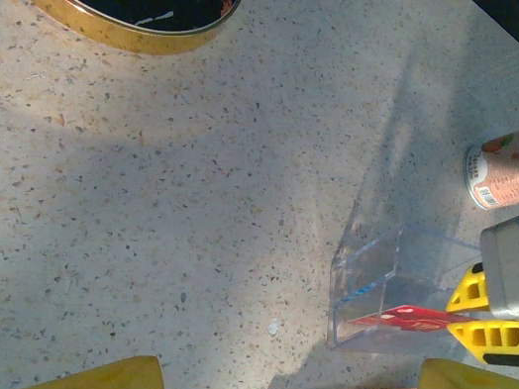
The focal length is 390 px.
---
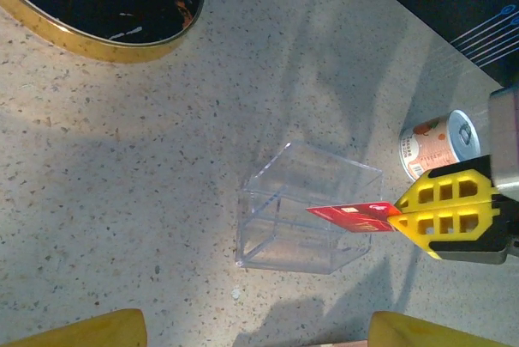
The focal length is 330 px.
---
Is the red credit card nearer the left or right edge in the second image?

right

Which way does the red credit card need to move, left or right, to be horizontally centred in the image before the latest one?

left

